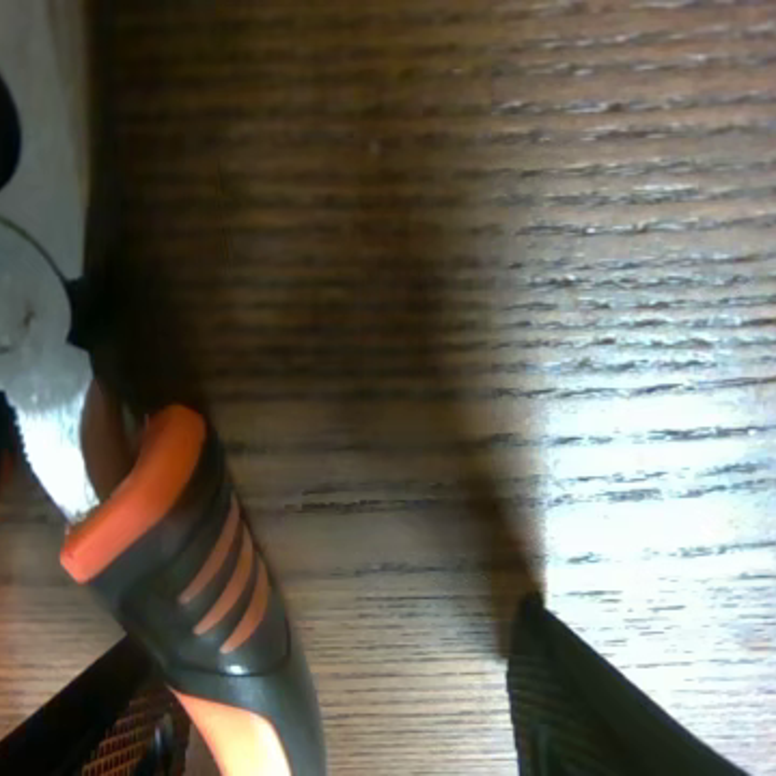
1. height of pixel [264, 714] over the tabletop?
0.017 m
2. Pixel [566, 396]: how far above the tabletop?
0.000 m
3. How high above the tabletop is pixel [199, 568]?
0.016 m
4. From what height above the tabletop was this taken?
0.068 m
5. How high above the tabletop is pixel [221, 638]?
0.017 m
